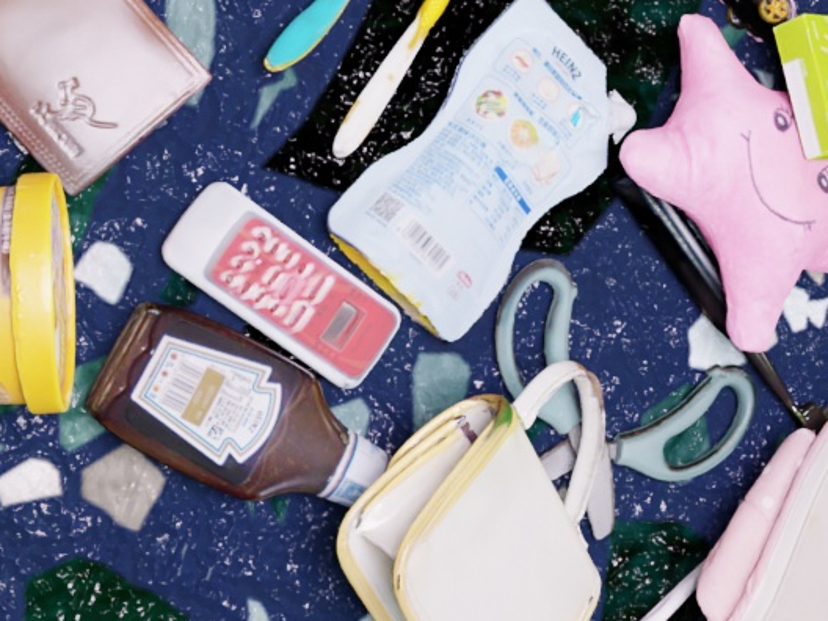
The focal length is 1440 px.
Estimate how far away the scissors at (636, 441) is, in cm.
86.7
